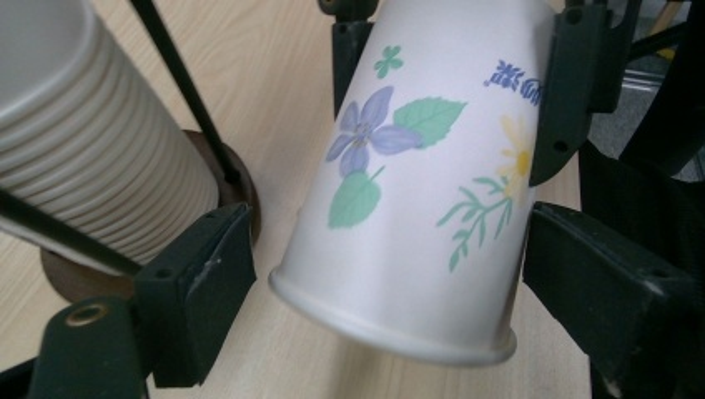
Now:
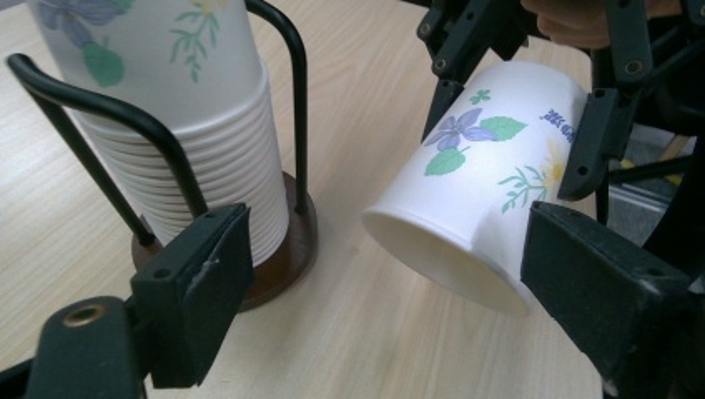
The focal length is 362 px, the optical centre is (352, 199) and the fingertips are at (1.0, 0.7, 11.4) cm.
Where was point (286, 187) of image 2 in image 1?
[199, 150]
